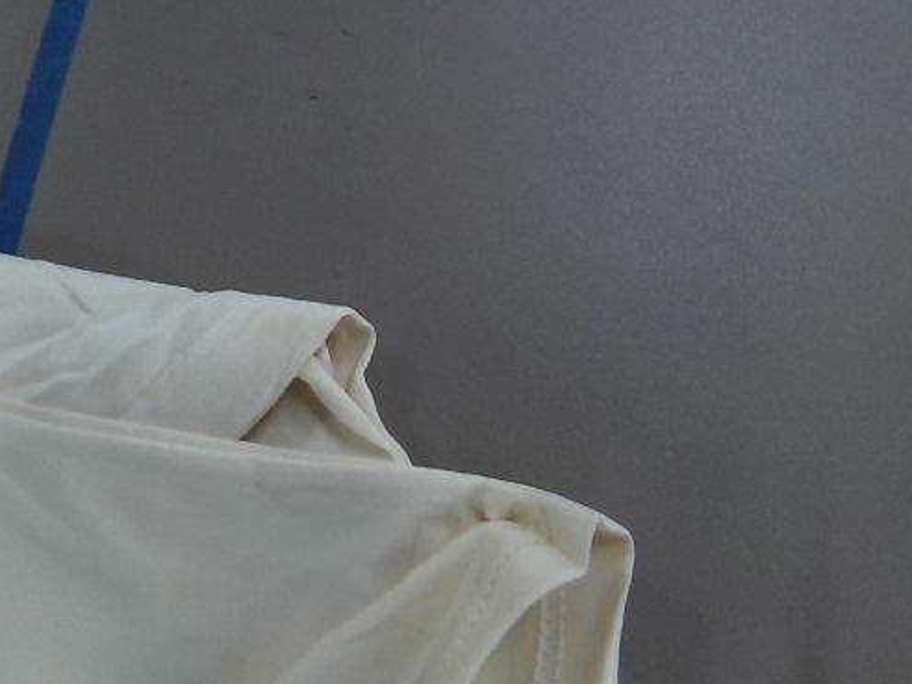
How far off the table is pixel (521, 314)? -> It's 0.000 m up.
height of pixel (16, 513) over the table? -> It's 0.020 m up.
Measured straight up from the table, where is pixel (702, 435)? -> Its height is 0.000 m.
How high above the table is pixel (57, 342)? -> It's 0.020 m up.
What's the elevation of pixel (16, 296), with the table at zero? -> It's 0.019 m up.
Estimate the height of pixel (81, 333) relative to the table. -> It's 0.019 m up.
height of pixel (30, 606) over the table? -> It's 0.017 m up.
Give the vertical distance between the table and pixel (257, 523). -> Its height is 0.016 m.
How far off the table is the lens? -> The camera is at 0.220 m.
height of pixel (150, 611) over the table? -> It's 0.015 m up.
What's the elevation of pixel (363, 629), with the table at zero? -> It's 0.017 m up.
